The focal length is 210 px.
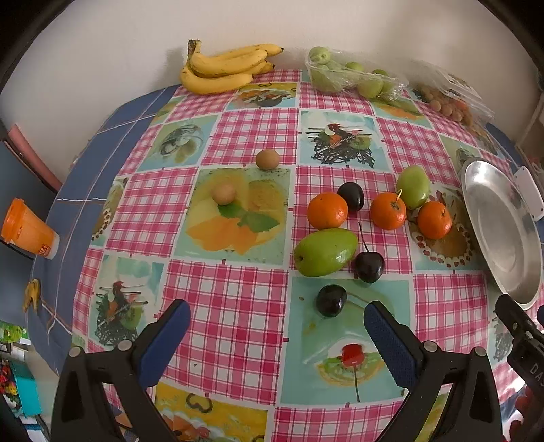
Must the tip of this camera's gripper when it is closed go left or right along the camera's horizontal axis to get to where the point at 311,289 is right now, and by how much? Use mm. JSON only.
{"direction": "right", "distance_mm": 32}

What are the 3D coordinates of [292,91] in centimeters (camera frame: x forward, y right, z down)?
(30.9, 3.1, -26.7)

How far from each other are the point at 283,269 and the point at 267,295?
0.03 m

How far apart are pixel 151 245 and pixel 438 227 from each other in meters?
0.31

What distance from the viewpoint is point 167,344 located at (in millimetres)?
75

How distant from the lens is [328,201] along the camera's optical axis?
0.18 metres

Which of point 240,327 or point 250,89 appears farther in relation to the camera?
point 250,89

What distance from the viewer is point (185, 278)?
0.623 ft

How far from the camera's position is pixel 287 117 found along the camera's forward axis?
0.27 m

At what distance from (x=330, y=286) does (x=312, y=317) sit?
0.03m

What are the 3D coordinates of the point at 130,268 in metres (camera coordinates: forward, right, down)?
(0.199, -0.169, 0.034)

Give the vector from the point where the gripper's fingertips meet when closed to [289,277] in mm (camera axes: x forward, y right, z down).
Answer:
(52, 13, -1)

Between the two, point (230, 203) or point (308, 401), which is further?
point (230, 203)

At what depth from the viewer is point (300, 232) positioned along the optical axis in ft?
0.66

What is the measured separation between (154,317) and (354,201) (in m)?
0.23

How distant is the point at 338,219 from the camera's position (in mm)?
175

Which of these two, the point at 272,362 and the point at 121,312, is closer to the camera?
the point at 272,362

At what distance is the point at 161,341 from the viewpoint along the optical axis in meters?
0.07

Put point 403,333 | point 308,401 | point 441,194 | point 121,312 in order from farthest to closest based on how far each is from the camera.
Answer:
point 441,194
point 121,312
point 308,401
point 403,333

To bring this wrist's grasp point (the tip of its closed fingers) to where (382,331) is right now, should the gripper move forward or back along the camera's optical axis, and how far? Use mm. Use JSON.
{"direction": "back", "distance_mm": 49}

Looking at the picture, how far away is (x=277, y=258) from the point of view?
7.52 inches

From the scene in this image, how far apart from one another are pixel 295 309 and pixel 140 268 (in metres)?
0.17

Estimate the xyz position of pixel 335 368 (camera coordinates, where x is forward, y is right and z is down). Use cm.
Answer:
(14.6, 5.0, 10.8)

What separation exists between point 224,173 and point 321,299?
0.18 meters

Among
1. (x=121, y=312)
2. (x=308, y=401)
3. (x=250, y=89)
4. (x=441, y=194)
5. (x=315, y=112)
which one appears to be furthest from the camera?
(x=250, y=89)

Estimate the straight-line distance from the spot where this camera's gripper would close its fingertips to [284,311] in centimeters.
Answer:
4.9

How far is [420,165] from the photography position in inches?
8.83
